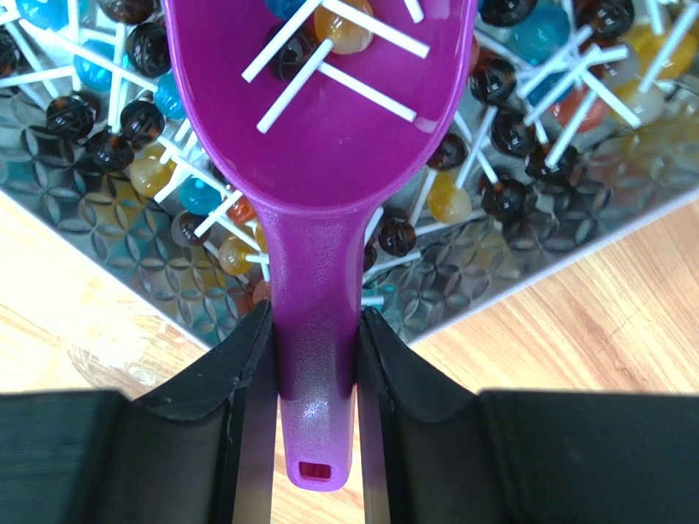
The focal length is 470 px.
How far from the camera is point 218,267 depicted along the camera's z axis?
0.593 ft

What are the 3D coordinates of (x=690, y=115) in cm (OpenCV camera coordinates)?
(9.8, -4.2, 13.9)

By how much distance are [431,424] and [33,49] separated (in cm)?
16.0

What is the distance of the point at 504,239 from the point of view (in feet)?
0.540

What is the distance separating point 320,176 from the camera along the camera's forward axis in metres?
0.100

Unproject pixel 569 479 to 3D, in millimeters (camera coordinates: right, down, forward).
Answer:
(15, 15, 32)

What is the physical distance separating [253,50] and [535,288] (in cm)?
16.0

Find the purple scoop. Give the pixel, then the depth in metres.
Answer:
[328,131], 0.103 metres

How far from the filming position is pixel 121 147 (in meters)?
0.150

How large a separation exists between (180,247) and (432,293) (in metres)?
0.093

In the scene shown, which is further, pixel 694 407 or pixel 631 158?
pixel 631 158

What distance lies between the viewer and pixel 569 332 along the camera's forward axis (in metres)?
0.225

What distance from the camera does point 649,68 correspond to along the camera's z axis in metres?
0.139

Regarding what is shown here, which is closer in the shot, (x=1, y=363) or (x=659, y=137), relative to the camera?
(x=659, y=137)

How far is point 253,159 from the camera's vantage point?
9.9cm

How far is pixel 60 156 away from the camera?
0.144 m

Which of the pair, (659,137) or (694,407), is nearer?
(694,407)

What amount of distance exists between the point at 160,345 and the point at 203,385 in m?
0.164
